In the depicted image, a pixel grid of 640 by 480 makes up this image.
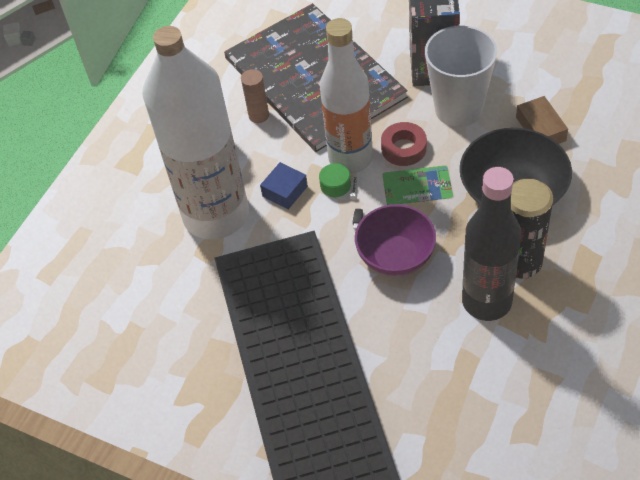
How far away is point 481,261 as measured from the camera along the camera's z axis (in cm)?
112.5

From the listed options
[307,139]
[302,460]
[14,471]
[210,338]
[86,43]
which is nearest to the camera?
[14,471]

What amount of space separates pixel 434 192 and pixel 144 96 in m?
0.401

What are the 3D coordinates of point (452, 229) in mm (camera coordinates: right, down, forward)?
(166, -13, 1301)

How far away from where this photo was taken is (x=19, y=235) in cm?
135.2

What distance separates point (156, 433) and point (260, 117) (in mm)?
471

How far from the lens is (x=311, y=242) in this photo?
1.290 meters

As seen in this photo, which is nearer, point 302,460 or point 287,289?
point 302,460

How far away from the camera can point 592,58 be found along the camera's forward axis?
1.449 metres

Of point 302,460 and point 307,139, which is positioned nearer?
point 302,460

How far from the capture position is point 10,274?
1317 millimetres

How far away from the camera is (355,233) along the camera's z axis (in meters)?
1.261

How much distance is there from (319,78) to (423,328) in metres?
0.419

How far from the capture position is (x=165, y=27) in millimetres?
1102

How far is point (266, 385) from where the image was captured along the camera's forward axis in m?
1.177

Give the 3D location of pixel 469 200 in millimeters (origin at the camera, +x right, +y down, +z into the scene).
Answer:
(191, -50, 1324)

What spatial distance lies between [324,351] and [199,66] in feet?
1.153
